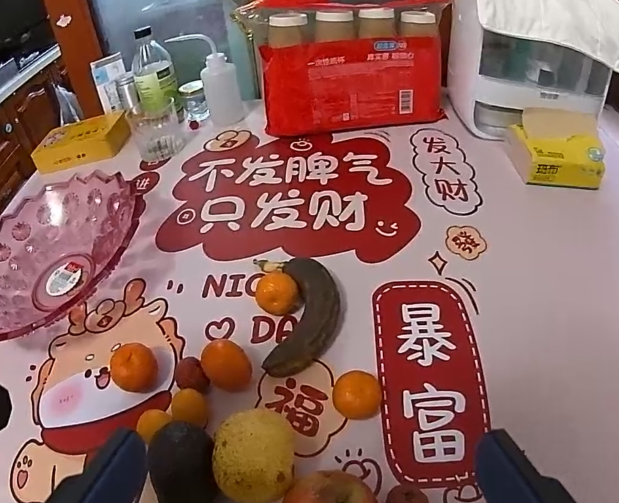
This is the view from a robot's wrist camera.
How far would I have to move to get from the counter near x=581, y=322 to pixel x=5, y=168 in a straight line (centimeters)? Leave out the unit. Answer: 186.6
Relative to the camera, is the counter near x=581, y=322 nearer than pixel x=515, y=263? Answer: Yes.
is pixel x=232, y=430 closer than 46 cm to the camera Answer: Yes.
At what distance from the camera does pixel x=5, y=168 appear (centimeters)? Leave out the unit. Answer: 134.9
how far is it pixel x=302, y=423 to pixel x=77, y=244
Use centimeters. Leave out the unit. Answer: 38.8
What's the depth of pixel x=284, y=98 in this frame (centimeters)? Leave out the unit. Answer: 59.8
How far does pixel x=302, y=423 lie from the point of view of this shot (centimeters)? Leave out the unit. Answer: 32.0
